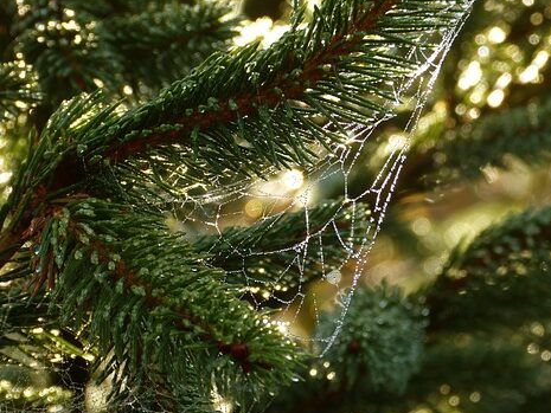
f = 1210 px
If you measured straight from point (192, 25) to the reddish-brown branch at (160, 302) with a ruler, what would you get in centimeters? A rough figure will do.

Approximately 21cm.

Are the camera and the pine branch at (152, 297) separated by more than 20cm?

Yep.

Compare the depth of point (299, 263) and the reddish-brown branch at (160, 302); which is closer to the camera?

The reddish-brown branch at (160, 302), by the look of it.

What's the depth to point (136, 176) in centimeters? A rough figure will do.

It's roughly 50cm from the lens.

